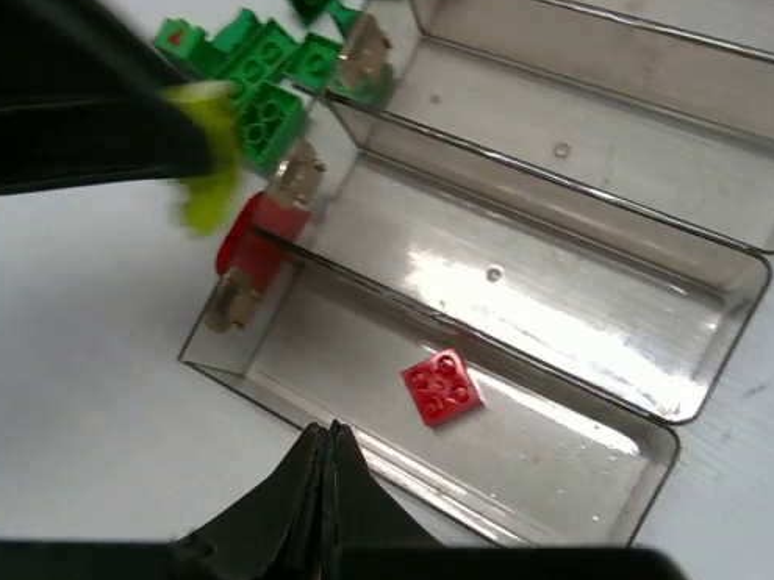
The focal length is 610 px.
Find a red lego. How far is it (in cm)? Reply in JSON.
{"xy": [443, 391], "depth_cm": 32.1}
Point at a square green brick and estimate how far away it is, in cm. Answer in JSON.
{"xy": [311, 64], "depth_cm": 38.3}
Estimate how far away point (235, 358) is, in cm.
35.9
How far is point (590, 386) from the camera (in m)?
0.262
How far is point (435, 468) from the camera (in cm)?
33.2
